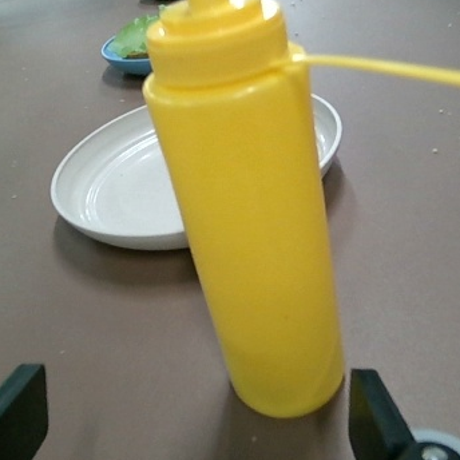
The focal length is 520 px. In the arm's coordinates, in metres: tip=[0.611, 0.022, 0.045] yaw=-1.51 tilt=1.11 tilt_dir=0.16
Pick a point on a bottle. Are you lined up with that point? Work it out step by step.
Bottle: at (248, 215)
Going straight down, the gripper lands at: (233, 455)
Gap right in the image ≈ 0.025 m
Gap up in the image ≈ 0.013 m
Image right, in the arm's axes = (cos(yaw), sin(yaw)) = (cos(-1.51), sin(-1.51)) = (0.061, -0.998)
Image up, in the arm's axes = (-sin(yaw), cos(yaw)) = (0.998, 0.061)
Move = gap right × image right + gap up × image up = 0.025 × (0.061, -0.998) + 0.013 × (0.998, 0.061) = (0.014, -0.024) m
New position = tip + move = (0.611, 0.022) + (0.014, -0.024) = (0.625, -0.002) m
Length of the move = √(0.014² + (-0.024)²) = 0.028 m
Lined up (within 0.02 m)? 0.028 ≥ 0.02, so no
